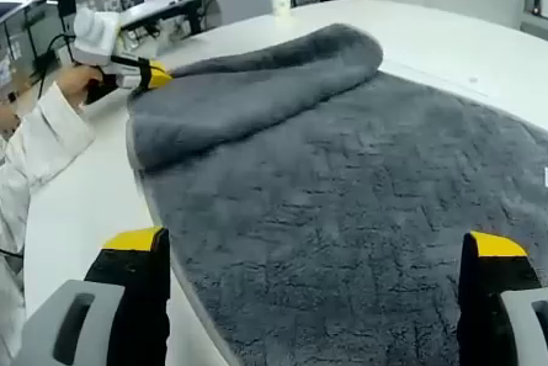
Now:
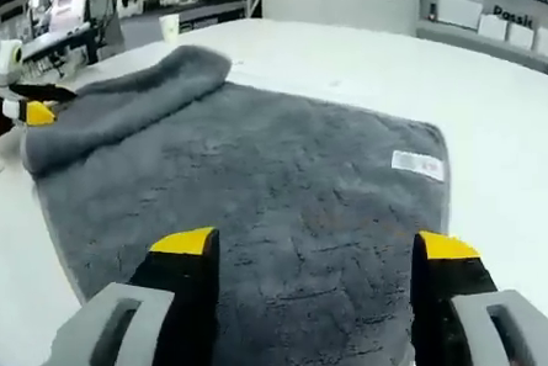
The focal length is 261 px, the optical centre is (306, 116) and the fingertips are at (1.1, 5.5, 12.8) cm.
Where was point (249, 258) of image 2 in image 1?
[428, 283]
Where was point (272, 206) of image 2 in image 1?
[446, 221]
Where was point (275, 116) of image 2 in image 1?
[425, 112]
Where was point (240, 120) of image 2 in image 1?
[390, 113]
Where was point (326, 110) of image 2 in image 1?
[476, 111]
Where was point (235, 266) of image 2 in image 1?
[413, 292]
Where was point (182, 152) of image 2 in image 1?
[334, 147]
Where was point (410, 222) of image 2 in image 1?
out of view
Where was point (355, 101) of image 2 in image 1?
[498, 104]
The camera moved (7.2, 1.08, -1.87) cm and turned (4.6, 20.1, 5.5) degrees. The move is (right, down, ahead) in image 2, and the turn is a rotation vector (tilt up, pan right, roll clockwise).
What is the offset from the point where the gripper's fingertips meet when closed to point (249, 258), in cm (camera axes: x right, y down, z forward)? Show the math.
Same point in image 1: (428, 283)
Lens distortion: too large to triangulate
Depth ≈ 14.7 cm
Right of the camera ≈ -3.7 cm
Down from the camera ≈ 9.1 cm
From the fingertips = (right, down, depth) − fingertips = (-3.7, 9.1, 14.7) − (1.1, 5.5, 12.8) = (-4.8, 3.6, 1.9) cm
Between the fingers? no
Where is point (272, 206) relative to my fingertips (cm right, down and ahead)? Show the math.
Same point in image 1: (446, 221)
Lens distortion: too large to triangulate
Depth ≈ 18.8 cm
Right of the camera ≈ -2.6 cm
Down from the camera ≈ 6.8 cm
From the fingertips = (right, down, depth) − fingertips = (-2.6, 6.8, 18.8) − (1.1, 5.5, 12.8) = (-3.7, 1.3, 6.0) cm
Between the fingers? no
